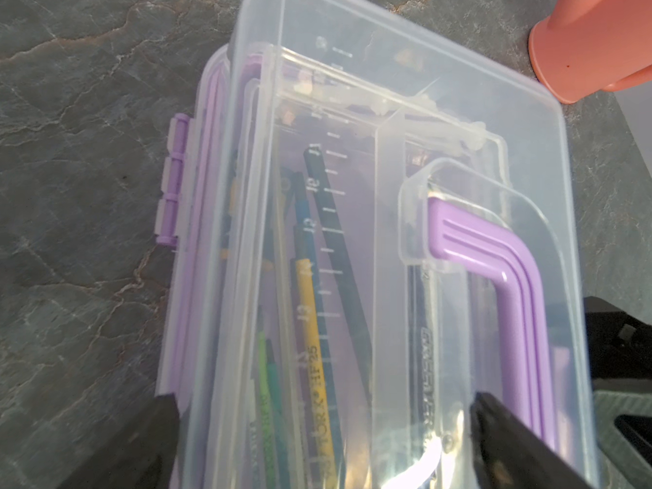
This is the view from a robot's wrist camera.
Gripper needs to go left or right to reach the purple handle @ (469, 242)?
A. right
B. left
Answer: A
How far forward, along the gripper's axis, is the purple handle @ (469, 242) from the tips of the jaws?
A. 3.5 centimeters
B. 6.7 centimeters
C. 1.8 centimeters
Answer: A
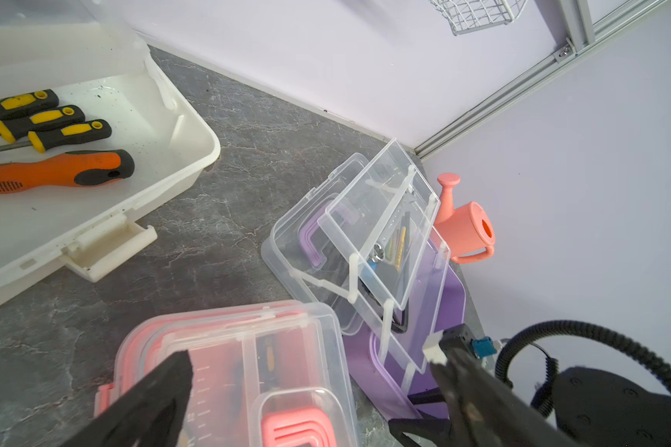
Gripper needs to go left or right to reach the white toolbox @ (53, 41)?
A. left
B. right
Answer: A
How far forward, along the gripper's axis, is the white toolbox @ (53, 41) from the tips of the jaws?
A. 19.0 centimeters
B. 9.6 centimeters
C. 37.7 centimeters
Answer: A
